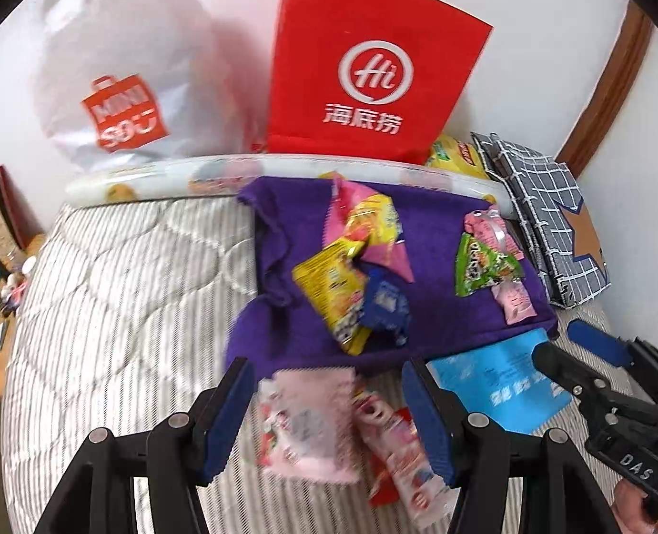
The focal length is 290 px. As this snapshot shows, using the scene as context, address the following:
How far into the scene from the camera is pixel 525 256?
32.7 centimetres

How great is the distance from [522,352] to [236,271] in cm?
27.1

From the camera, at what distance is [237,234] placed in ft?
0.97

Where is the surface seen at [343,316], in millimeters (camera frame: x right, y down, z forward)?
(11, 39, 225)

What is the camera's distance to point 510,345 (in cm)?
20.8

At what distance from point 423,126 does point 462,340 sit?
0.888 ft

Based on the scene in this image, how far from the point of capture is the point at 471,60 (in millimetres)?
255

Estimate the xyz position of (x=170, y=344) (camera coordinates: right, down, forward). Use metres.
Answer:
(-0.132, 0.062, 0.212)

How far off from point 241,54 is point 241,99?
81 mm

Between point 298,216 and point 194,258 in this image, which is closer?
point 194,258

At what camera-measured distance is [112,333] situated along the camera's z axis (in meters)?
0.20

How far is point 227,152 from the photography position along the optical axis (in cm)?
32.5

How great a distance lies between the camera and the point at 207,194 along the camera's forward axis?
30.7cm

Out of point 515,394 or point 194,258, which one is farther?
point 194,258

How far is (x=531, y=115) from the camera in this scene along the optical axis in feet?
1.47

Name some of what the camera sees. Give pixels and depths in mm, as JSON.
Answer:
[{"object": "pink-and-yellow foil bag", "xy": [371, 224], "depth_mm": 261}, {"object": "crumpled purple towel", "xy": [433, 243], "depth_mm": 340}, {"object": "red-and-pink tube-shaped packet", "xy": [398, 462], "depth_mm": 151}, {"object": "white logo", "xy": [371, 67], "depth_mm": 273}, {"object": "yellow crinkled packet", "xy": [333, 291], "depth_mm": 224}, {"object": "striped quilted mattress", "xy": [133, 291], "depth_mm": 232}]

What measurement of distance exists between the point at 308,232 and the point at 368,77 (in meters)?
0.20

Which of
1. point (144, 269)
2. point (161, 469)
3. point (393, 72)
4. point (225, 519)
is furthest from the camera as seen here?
point (393, 72)
